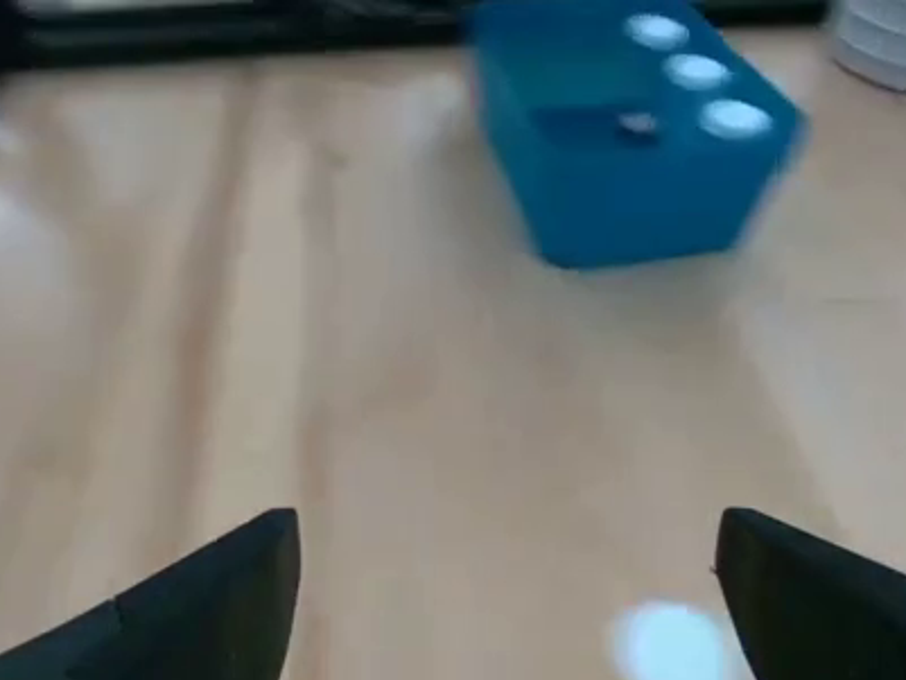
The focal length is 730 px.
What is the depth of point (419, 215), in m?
0.399
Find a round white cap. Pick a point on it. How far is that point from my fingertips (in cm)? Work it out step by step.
Where the fingertips would meet: pixel (509, 535), depth ≈ 10.9 cm
Round white cap: pixel (733, 120), depth ≈ 33.4 cm
Forward = object depth − fingertip depth = 33.4 − 10.9 = 22.5 cm
Right of the fingertips ≈ 12.5 cm
Down from the fingertips ≈ -15.2 cm
Total distance = √(forward² + right² + down²) = √(22.5² + 12.5² + (-15.2)²) = 29.9 cm
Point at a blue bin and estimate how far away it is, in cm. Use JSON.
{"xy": [642, 127], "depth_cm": 43.8}
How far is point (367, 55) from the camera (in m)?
0.541
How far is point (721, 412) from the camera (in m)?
0.301
